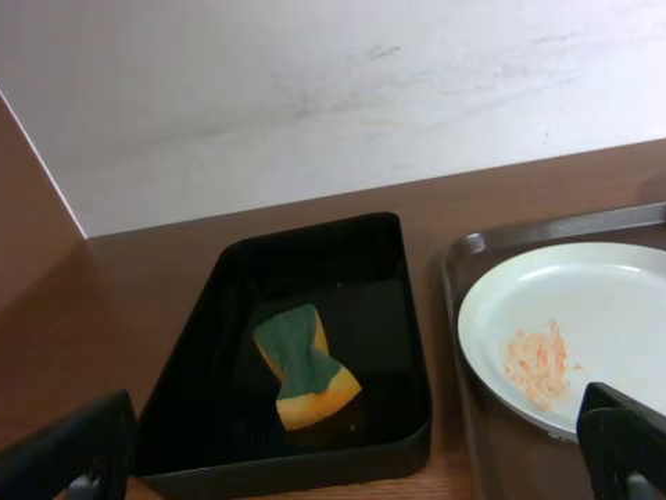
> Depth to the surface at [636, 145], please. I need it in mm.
537 millimeters.
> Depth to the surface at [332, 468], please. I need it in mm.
241 millimeters.
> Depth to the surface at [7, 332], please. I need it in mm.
535 millimeters.
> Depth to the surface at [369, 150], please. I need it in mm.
603 millimeters.
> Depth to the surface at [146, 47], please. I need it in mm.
575 millimeters.
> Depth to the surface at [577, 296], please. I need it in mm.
336 millimeters.
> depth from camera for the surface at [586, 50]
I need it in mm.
That's 502 millimeters.
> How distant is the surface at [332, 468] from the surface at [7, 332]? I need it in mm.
roughly 474 millimeters
